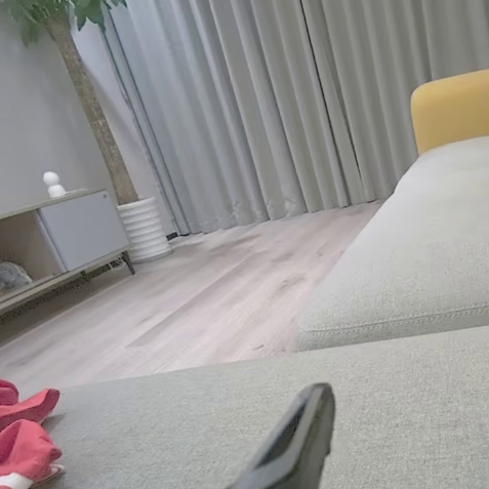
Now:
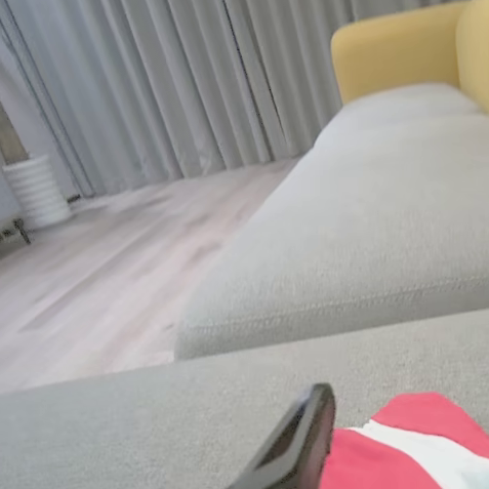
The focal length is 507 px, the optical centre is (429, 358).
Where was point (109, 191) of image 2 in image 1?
[203, 230]
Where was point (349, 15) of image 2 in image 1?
[427, 76]
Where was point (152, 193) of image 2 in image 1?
[241, 232]
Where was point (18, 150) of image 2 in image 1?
[130, 191]
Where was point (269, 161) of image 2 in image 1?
[346, 205]
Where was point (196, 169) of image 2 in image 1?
[281, 212]
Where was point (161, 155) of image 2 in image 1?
[251, 199]
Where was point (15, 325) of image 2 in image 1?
[124, 342]
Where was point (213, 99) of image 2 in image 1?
[300, 150]
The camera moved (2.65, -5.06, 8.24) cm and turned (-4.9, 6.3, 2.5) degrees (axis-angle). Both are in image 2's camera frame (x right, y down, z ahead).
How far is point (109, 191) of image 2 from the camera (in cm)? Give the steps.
Same point in image 1: (203, 230)
Lens distortion: too large to triangulate
Estimated depth: about 350.6 cm
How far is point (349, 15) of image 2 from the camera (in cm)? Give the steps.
Same point in image 1: (427, 76)
Lens distortion: small
Without the rotation = (427, 76) rotated by (4.9, -6.3, -2.5) degrees = (355, 15)
Disparity in x = 355 - 349 = 6 px, too small to triangulate
Estimated depth: about 307.8 cm
